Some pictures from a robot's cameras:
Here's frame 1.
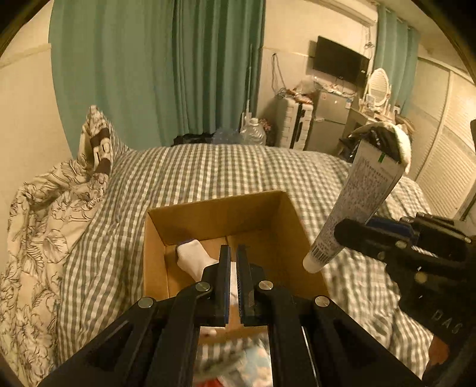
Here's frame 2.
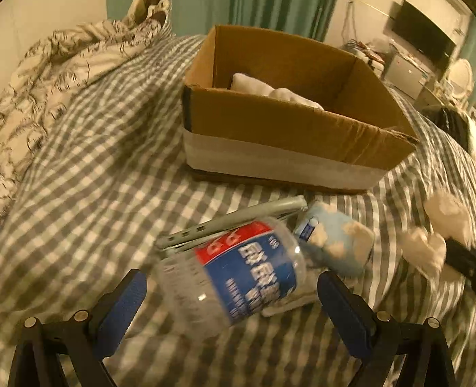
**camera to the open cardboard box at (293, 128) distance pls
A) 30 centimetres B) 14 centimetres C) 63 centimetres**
B

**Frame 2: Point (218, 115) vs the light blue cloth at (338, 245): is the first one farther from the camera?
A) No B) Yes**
A

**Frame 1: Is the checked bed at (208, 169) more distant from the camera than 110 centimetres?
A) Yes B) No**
B

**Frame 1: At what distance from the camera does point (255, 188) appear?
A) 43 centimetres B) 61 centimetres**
A

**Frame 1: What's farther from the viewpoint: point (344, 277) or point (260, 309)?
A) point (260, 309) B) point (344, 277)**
B

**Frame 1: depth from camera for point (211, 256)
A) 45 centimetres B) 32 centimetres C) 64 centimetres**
B

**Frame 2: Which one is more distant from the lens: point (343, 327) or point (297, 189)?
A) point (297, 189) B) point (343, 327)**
A

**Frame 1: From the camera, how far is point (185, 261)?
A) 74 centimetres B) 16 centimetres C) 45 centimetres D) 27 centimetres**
D

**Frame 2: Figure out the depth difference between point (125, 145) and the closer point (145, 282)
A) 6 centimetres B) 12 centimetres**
B

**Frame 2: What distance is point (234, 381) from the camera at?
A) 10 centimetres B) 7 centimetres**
A

